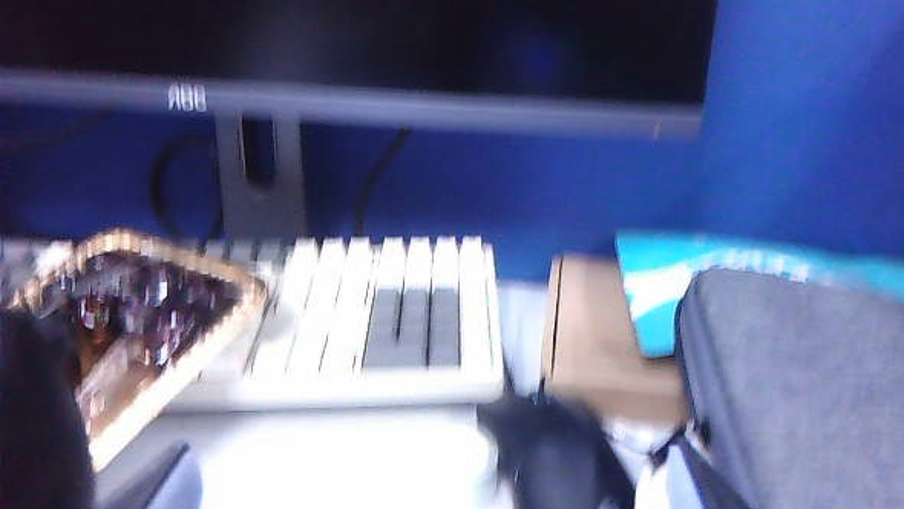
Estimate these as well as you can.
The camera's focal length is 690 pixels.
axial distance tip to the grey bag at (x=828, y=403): 5.6 inches.
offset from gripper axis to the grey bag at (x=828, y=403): 5.7 inches to the right; 6.2 inches down.
